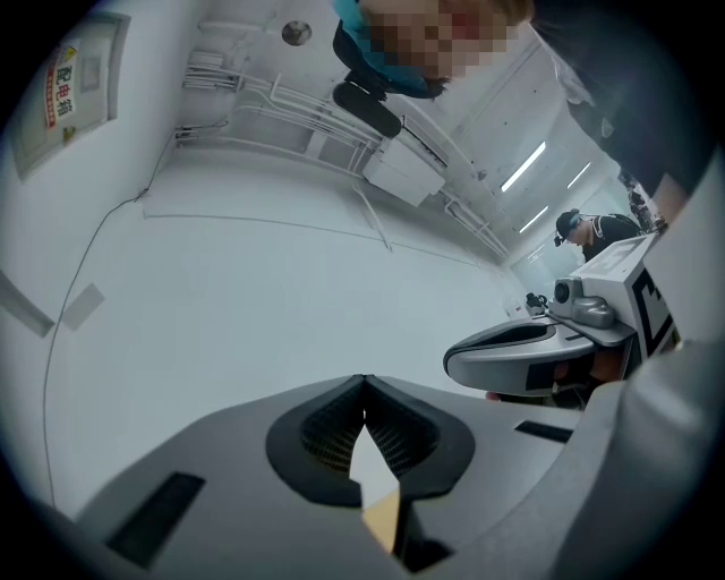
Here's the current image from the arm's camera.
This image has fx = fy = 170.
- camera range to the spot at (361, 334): 32.1 inches
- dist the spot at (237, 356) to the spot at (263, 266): 16.5 inches
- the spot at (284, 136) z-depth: 50.1 inches
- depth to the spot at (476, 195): 111.9 inches
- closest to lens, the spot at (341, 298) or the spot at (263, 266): the spot at (263, 266)
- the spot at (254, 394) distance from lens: 17.9 inches
